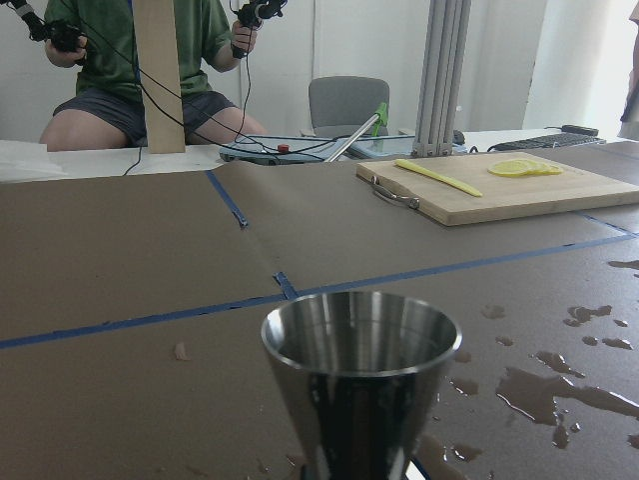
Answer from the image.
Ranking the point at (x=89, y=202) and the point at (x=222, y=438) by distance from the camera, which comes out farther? Depth comparison of the point at (x=89, y=202) and the point at (x=222, y=438): the farther is the point at (x=89, y=202).
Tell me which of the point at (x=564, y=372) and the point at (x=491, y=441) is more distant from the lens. In this photo, of the point at (x=564, y=372) and the point at (x=491, y=441), the more distant one is the point at (x=564, y=372).
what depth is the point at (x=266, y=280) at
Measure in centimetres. The camera sees the point at (x=266, y=280) at a depth of 38.8 cm.
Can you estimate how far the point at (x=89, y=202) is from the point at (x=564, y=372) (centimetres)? The point at (x=89, y=202) lies at a distance from the point at (x=564, y=372) of about 52.1 cm.
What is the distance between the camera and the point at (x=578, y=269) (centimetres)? Along the camera's viewing axis, the point at (x=578, y=269) is 42.7 cm out.
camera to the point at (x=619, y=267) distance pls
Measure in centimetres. From the viewpoint of this photo, the point at (x=619, y=267) is 43.4 cm away.
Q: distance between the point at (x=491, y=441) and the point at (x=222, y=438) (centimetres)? In the real scene, the point at (x=491, y=441) and the point at (x=222, y=438) are separated by 13.7 cm, point to point.
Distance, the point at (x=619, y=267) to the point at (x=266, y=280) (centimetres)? The segment joining the point at (x=619, y=267) and the point at (x=266, y=280) has a length of 33.0 cm.
